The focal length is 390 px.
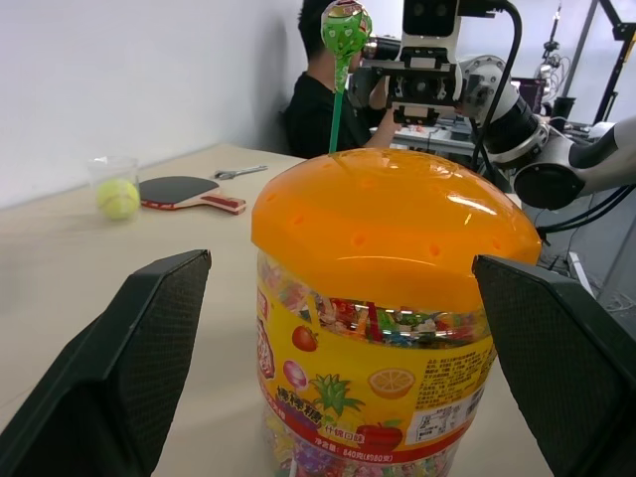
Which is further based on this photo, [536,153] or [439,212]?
[536,153]

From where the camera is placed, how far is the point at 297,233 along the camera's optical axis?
16.3cm

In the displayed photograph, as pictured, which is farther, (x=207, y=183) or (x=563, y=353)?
(x=207, y=183)

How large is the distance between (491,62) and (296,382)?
34.7 cm

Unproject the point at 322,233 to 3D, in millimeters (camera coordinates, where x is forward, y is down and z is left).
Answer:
(156, -3, -2)

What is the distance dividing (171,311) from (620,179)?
458 mm

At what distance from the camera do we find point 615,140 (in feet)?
1.245

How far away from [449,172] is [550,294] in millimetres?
114

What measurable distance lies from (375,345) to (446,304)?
34mm

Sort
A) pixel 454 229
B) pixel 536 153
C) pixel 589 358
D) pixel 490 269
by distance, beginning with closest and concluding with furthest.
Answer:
1. pixel 589 358
2. pixel 490 269
3. pixel 454 229
4. pixel 536 153

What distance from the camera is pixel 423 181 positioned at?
6.54 inches

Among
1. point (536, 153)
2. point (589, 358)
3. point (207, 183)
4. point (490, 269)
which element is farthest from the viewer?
point (207, 183)

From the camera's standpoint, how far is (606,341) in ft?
0.200

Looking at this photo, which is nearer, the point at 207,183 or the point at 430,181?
the point at 430,181

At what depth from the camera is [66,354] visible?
0.060 metres

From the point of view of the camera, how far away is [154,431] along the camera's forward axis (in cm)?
6.9

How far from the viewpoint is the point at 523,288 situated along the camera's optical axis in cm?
8.1

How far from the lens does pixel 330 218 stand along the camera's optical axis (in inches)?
6.26

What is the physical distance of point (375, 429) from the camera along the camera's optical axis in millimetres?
182

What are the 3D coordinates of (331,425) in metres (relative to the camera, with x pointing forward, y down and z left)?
(0.189, 0.091, -0.006)

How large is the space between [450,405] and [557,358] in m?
0.126

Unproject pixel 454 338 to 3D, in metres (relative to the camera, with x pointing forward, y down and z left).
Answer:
(0.159, 0.041, -0.056)

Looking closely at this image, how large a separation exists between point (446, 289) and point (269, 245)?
3.10 inches
